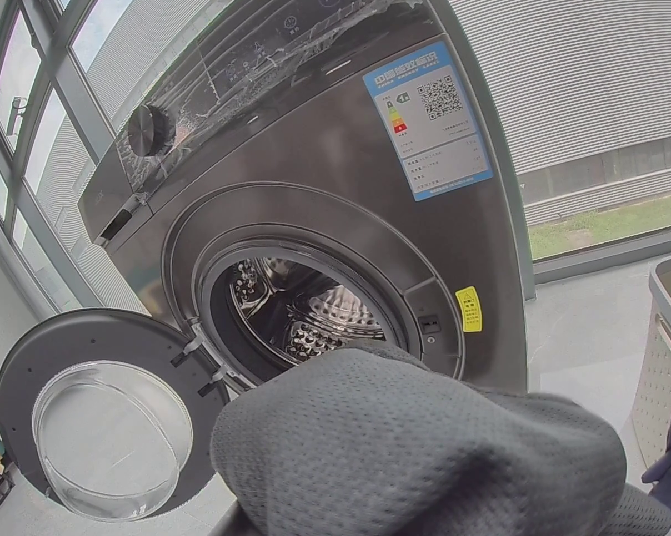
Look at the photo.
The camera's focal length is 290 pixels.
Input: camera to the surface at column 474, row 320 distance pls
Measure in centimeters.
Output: The camera is 28.1 cm from the surface at column 474, row 320.
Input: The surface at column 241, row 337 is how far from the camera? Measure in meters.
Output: Around 0.501 m.
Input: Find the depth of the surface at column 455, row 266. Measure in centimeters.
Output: It's 26.1 cm away.
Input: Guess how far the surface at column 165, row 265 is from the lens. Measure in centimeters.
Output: Around 40.0 cm.
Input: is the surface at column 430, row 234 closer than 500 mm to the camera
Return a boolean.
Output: True
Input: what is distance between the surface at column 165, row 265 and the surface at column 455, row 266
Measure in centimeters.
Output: About 39.6 cm.
